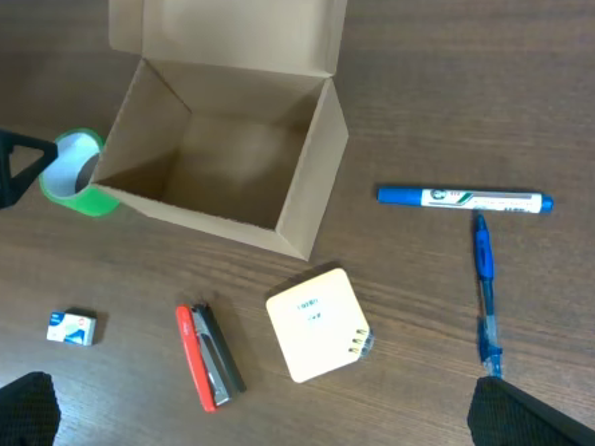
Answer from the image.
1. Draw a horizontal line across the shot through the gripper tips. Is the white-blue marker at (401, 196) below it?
no
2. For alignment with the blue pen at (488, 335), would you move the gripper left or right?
right
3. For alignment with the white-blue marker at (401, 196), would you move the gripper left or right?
right
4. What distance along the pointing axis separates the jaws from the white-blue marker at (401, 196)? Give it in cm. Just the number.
29.9
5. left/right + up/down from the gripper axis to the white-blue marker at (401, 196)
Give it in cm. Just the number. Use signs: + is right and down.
[12.0, 5.8]
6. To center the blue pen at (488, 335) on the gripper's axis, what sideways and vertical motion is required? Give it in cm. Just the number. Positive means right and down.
[17.7, 14.5]
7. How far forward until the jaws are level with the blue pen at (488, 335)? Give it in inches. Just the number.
8.3
